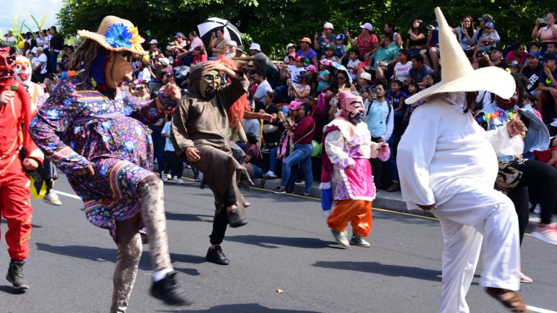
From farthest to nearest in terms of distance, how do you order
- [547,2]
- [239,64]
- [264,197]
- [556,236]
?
1. [547,2]
2. [264,197]
3. [239,64]
4. [556,236]

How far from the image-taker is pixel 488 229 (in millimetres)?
4488

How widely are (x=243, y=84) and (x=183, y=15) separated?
80.8 feet

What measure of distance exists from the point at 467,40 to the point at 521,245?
6.96m

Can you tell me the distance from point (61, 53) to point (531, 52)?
1972 cm

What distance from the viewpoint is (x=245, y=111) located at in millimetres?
7992

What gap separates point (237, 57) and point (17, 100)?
224cm

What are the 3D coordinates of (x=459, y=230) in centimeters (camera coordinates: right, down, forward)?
(124, 50, 497)

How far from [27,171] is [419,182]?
3.35 meters

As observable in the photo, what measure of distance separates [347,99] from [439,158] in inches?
146

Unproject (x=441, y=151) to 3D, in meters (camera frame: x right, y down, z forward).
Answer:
(1.07, -0.03, 4.80)

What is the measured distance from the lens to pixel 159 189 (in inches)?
165

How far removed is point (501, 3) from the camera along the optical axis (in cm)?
1919

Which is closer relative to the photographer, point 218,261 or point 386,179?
point 218,261

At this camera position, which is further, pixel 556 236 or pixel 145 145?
pixel 556 236

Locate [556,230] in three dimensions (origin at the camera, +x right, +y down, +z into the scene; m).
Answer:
(2.18, 0.58, 5.71)

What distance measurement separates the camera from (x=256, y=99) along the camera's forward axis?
1689 centimetres

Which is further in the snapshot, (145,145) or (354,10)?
(354,10)

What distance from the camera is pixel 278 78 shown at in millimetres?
17984

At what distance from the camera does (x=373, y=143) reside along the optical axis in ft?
26.7

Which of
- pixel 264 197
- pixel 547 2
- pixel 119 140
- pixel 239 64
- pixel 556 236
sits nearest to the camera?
pixel 119 140

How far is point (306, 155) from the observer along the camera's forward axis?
13625mm

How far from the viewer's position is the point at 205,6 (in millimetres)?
28984
